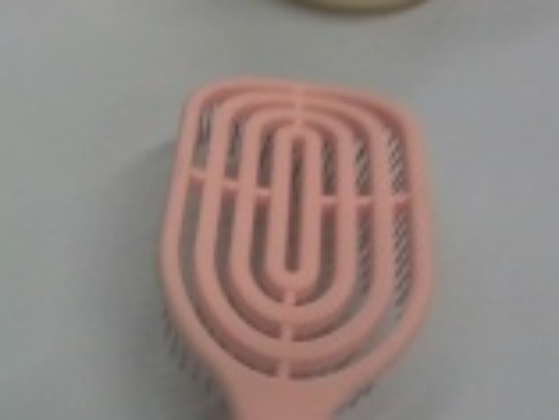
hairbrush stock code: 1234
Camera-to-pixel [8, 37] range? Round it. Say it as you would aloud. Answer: Thirty centimetres
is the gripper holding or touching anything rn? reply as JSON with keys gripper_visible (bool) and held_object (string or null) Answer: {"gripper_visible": false, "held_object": null}
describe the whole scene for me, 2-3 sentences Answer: A pink vented hairbrush lies on a plain light grey surface with its slotted back facing up and its handle running out of the bottom of the frame. Some bristles show through the slots and along the lower edges. Part of a pale yellowish or beige object with a curved edge is cut off at the top, and the image is a bit blurry.
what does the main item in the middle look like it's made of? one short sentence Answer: It looks like it's made of molded plastic.
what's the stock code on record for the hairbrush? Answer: 1234
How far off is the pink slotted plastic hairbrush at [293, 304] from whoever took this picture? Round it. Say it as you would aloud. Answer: Twenty centimetres
